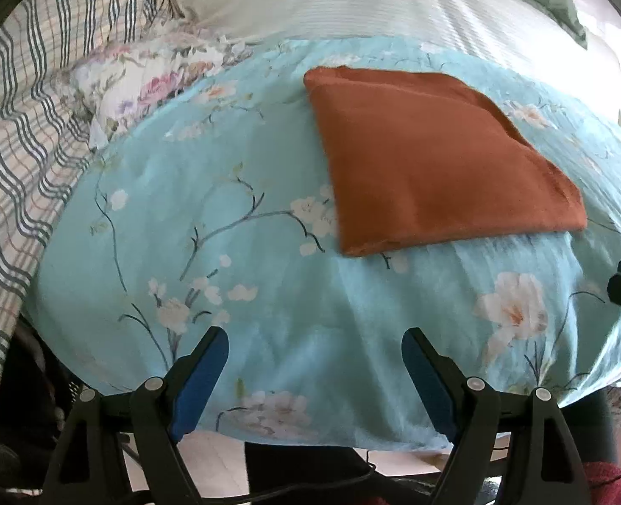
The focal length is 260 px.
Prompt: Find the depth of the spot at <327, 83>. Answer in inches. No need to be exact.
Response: 10 inches

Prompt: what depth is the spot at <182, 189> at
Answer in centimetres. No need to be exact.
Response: 23 centimetres

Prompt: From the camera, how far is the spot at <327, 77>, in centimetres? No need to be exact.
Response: 30 centimetres

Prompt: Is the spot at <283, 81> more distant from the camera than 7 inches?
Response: yes

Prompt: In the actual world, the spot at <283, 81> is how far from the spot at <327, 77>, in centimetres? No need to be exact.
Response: 12 centimetres

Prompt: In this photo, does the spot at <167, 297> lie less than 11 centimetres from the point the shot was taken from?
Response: no

